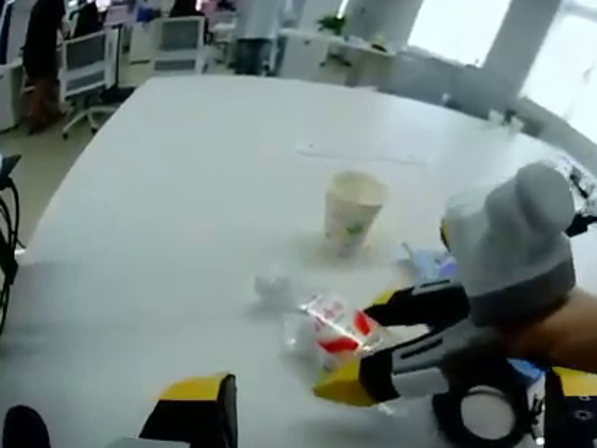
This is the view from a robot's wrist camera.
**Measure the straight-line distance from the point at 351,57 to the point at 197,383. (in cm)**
I'd say 452.3 cm.

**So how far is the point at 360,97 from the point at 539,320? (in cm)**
It's about 99.9 cm.

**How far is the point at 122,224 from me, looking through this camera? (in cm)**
36.1 cm or so.

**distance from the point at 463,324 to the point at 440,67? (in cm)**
My estimate is 249.7 cm.

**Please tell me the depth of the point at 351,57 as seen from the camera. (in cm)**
Approximately 385.4 cm.

